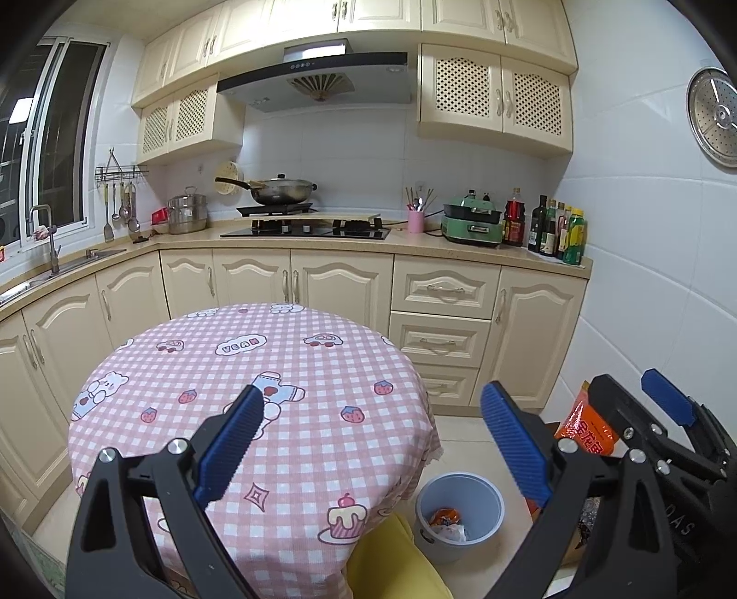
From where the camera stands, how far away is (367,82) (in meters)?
1.023

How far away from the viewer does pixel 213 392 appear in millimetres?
338

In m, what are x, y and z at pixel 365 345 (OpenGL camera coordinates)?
(-0.008, -0.064, -0.484)

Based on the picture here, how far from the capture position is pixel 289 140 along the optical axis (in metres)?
1.418

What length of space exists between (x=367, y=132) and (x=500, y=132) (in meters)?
0.715

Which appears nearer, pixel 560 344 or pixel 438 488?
pixel 438 488

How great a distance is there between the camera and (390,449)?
0.278 m

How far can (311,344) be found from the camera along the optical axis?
0.482 m

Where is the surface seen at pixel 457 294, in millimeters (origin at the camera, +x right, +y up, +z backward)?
(328, 51, -1034)

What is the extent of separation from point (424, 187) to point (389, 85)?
588 millimetres

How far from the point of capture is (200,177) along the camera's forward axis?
1.559 metres

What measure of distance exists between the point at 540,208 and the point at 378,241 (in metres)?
0.762

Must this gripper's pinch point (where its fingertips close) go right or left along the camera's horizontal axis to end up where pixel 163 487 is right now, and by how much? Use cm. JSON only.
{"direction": "left", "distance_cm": 5.6}

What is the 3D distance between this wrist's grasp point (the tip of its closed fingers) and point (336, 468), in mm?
176

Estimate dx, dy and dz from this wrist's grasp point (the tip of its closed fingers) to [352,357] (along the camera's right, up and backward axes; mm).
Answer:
(-28, -44, -317)

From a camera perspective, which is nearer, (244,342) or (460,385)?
(244,342)

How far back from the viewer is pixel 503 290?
3.271 feet

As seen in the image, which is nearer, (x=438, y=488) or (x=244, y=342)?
(x=244, y=342)

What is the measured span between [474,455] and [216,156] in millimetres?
2257

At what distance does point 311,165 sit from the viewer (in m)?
1.457

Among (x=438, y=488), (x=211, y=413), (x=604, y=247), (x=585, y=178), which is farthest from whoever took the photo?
(x=585, y=178)

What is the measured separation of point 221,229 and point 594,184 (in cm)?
190.6

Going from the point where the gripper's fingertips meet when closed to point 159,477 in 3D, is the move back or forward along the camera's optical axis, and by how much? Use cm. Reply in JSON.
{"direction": "back", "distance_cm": 7.8}

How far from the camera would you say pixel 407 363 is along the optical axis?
0.441 metres

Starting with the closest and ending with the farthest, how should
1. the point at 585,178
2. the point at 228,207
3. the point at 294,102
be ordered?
the point at 585,178
the point at 294,102
the point at 228,207

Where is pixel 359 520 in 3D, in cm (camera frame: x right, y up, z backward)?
(-0.9, -18.7, -19.8)

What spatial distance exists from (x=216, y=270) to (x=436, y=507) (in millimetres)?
1295
